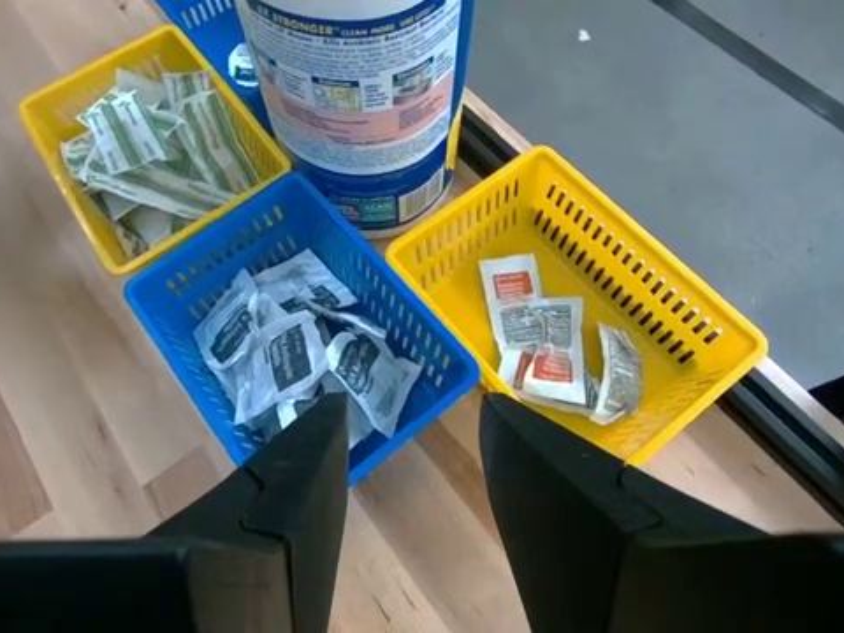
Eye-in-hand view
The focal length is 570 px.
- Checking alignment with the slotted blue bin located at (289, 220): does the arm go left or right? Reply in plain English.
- Relative to the end effector, the slotted blue bin located at (289, 220) falls on the left.
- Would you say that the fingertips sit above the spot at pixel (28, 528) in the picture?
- Yes.
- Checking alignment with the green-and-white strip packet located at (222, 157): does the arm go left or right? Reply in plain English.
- Relative to the end effector, the green-and-white strip packet located at (222, 157) falls on the left.
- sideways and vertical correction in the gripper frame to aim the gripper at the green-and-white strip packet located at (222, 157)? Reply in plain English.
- Aligning the claw with the green-and-white strip packet located at (222, 157) in the tool frame takes 101 mm to the left and 25 mm up.
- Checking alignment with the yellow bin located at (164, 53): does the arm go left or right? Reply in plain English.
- Relative to the end effector, the yellow bin located at (164, 53) falls on the left.
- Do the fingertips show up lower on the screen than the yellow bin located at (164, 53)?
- Yes.
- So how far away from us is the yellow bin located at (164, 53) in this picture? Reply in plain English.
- The photo places the yellow bin located at (164, 53) at a depth of 372 mm.
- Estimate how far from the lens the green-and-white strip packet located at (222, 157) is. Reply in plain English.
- Along the camera's viewing axis, the green-and-white strip packet located at (222, 157) is 350 mm out.
